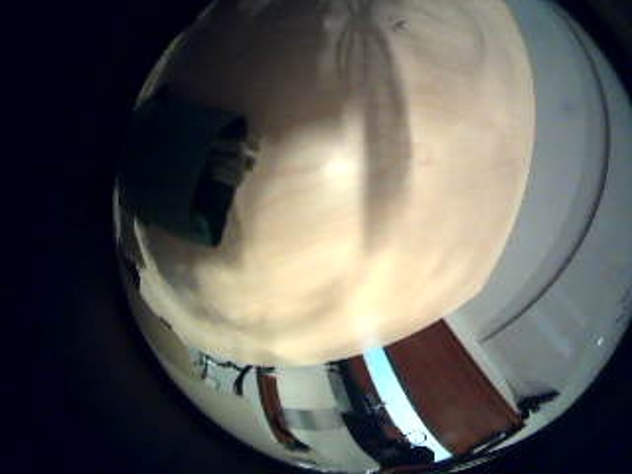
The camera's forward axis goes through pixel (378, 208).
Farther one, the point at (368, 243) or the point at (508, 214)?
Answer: The point at (508, 214).
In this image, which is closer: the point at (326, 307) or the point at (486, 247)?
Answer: The point at (326, 307).
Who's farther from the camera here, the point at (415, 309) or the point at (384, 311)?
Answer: The point at (415, 309).
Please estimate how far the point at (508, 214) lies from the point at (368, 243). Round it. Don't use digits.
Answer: Fourteen centimetres.
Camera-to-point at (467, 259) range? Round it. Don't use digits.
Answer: Eleven centimetres.
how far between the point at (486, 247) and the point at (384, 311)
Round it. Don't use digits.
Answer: Eleven centimetres.
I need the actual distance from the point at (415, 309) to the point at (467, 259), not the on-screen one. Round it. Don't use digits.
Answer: Seven centimetres.
